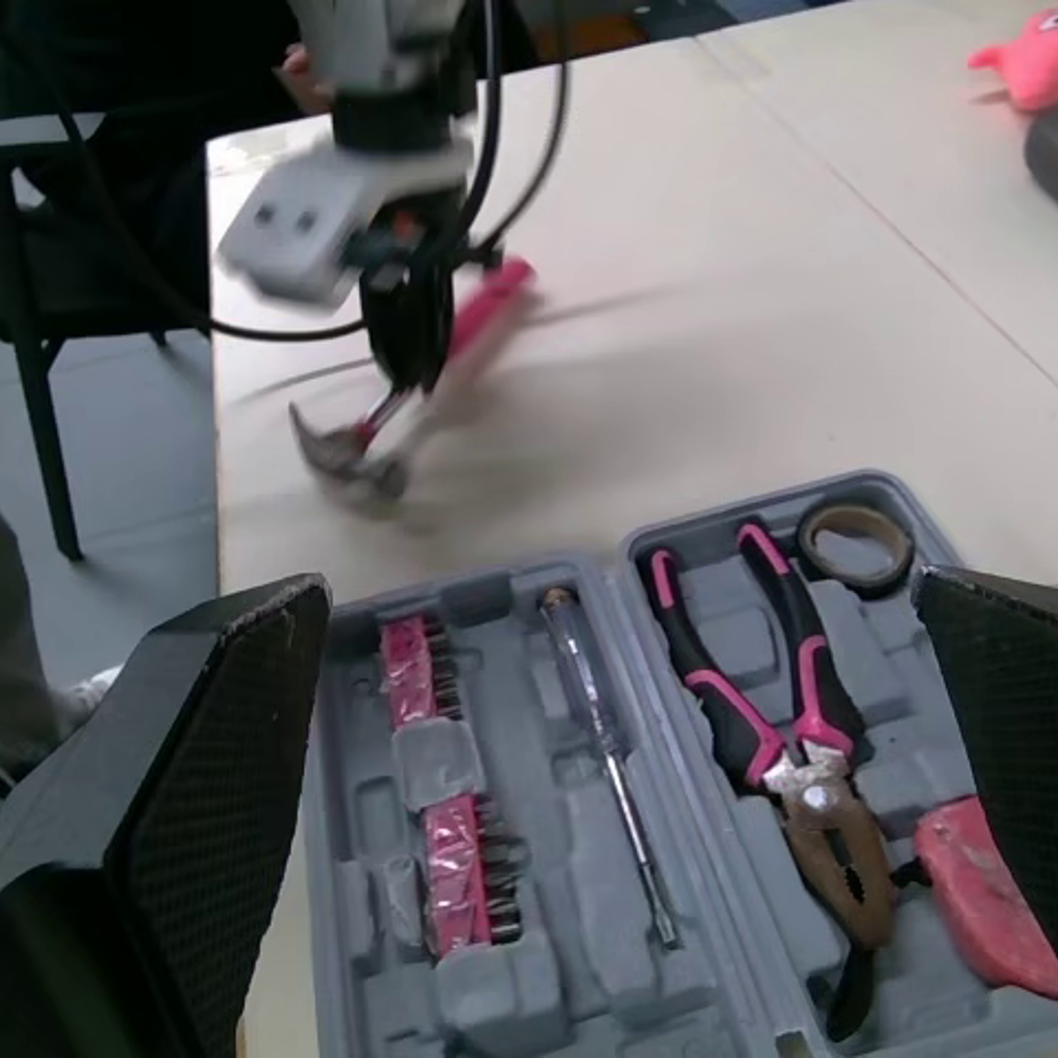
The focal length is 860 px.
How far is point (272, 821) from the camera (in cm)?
7.9
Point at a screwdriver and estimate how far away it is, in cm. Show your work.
Position in the image: (560, 607)
Edges: (554, 590), (671, 948)
Size in pixels = √((671 - 554)² + (948 - 590)²) = 377 px
Actual size ≈ 13.3 cm
Distance = focal length × actual size / size in pixels = 860 × 13.3 / 377 = 30.3 cm
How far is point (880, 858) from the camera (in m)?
0.257
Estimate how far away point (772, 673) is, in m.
0.310
